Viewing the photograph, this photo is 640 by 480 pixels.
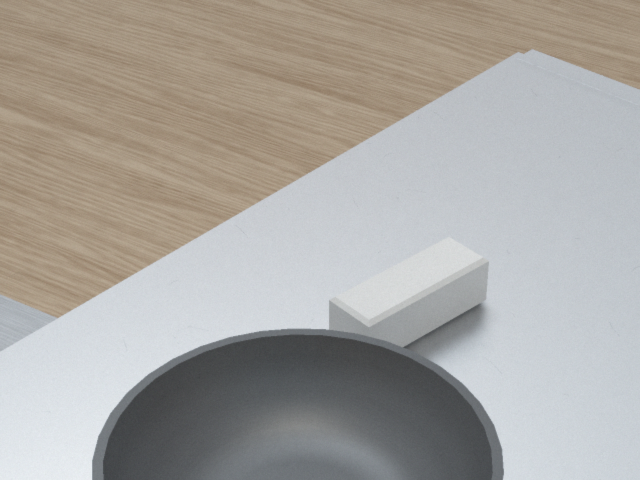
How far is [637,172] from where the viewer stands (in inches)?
22.34

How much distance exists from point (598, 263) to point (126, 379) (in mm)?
170

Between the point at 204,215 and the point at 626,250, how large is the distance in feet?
6.553

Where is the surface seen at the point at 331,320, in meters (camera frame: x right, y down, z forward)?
(0.004, 0.026, 0.476)

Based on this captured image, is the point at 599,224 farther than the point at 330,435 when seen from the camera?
Yes

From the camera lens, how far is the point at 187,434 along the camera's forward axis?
0.430m

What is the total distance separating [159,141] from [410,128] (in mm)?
2134

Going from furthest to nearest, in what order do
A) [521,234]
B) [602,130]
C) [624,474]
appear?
[602,130] > [521,234] > [624,474]

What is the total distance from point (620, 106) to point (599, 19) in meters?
2.570

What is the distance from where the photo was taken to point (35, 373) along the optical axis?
1.541 feet

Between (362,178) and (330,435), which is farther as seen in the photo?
(362,178)

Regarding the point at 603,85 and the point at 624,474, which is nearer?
the point at 624,474

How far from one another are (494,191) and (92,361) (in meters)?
0.171

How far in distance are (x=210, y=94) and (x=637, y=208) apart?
2336mm

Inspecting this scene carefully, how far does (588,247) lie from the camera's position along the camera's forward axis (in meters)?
0.526

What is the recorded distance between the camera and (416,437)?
1.405 feet

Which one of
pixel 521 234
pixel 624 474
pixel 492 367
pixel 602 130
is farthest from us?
pixel 602 130

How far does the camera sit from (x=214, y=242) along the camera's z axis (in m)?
0.530

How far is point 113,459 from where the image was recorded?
40.4cm

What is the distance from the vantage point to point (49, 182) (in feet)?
8.484

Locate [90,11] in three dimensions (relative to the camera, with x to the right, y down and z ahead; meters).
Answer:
(-0.488, -0.486, 3.145)

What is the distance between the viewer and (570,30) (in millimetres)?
3063

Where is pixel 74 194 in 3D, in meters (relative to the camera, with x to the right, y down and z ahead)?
(-0.424, -0.079, 2.554)
